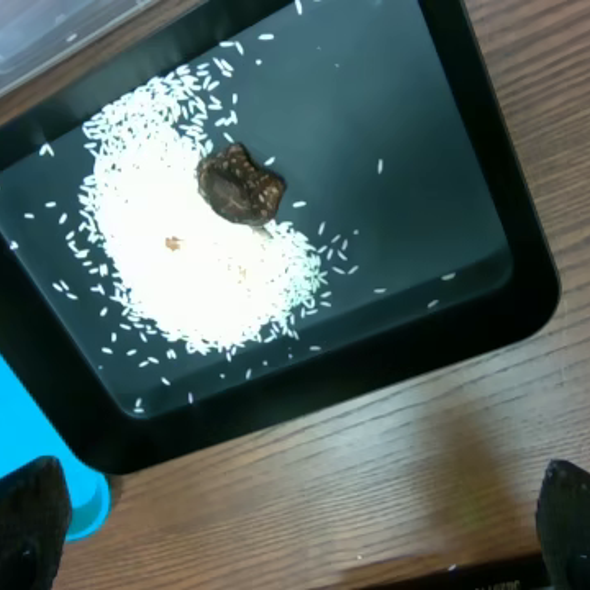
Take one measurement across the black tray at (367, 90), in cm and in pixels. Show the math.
Physical size: about 19.3 cm
Opposite edges: (159, 33), (291, 416)
Size in pixels = sqrt((291 - 159)^2 + (416 - 33)^2) = 405 px
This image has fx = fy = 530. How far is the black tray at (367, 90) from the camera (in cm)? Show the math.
Distance = focal length * physical size / size in pixels = 530 * 19.3 / 405 = 25.3 cm
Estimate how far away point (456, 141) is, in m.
0.251
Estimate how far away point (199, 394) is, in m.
0.323
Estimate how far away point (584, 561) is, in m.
0.081
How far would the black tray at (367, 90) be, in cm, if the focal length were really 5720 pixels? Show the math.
Distance = focal length * physical size / size in pixels = 5720 * 19.3 / 405 = 272.6 cm
